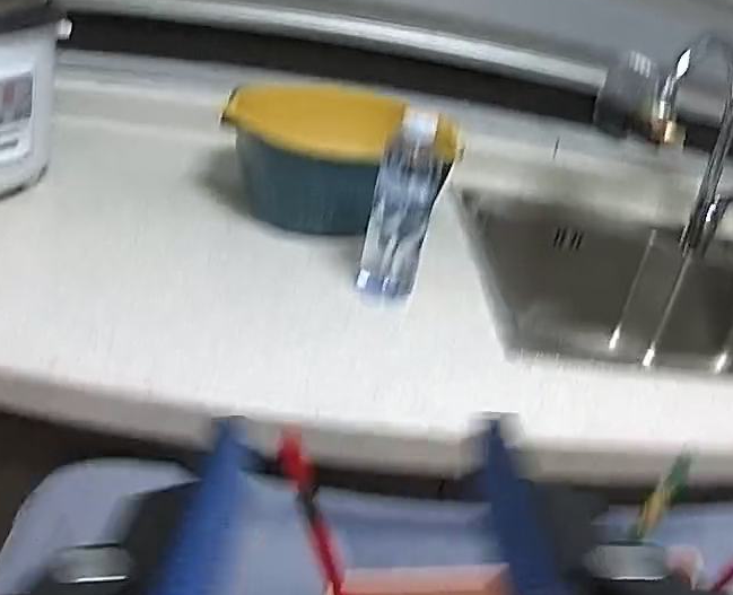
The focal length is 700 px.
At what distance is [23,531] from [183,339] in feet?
0.675

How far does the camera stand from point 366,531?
0.486 metres

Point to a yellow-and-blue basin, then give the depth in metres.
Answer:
[322, 160], 0.679 metres

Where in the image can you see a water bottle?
(401, 217)

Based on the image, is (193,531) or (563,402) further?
(563,402)

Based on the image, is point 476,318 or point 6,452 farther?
point 476,318

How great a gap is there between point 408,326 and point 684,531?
0.308m

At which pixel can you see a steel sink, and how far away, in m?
(638, 285), 1.024 m

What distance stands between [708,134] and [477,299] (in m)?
0.676

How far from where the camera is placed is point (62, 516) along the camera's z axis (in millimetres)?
447

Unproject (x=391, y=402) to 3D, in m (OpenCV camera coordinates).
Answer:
(0.019, 0.082, 0.537)

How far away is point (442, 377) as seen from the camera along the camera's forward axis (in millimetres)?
578

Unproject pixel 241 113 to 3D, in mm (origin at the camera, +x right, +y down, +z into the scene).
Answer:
(-137, -200, 731)

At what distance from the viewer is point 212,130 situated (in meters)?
0.978

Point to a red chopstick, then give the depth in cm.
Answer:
(328, 550), 26.4 cm

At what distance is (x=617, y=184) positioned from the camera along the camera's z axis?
1.030 metres

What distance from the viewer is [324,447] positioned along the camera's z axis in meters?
0.514

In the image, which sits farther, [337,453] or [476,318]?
[476,318]

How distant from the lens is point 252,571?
0.433m

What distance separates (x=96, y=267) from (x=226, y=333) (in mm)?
158

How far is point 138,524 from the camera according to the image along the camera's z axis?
9.0 cm
